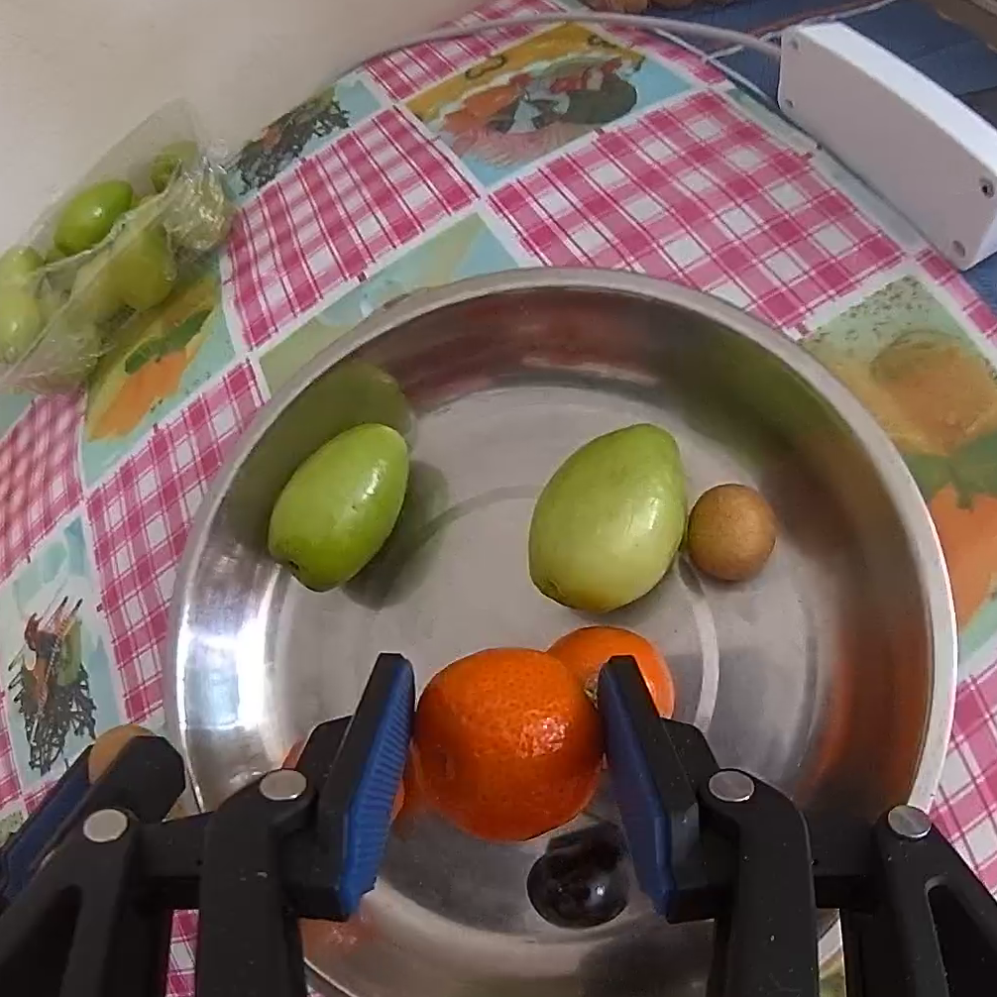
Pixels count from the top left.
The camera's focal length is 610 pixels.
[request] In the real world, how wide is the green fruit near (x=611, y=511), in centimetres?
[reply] I'd put it at 3.9 centimetres.
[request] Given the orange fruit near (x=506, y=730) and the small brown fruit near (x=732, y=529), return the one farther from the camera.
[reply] Farther: the small brown fruit
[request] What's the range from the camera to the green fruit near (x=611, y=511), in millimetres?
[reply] About 150 millimetres from the camera.
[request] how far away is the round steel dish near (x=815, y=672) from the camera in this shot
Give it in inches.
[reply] It's about 5.9 inches away.
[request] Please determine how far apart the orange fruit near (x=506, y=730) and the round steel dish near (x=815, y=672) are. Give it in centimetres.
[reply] About 9.8 centimetres apart.
